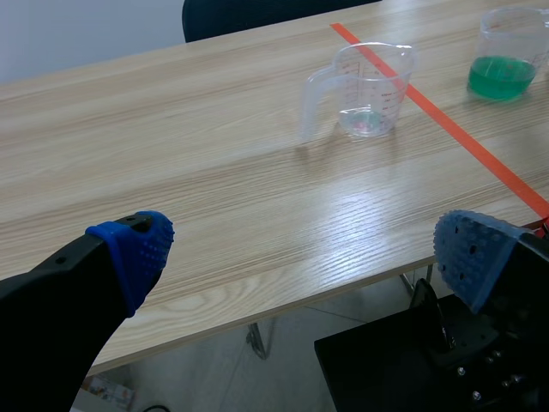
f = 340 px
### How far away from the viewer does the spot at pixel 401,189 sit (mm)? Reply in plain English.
Estimated at 363 millimeters.

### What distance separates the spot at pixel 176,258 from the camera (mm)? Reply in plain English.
It's 329 millimeters away.

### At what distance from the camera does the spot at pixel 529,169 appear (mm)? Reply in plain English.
Somewhere near 365 millimeters.

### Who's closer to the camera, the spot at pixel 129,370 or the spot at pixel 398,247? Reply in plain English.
The spot at pixel 398,247.

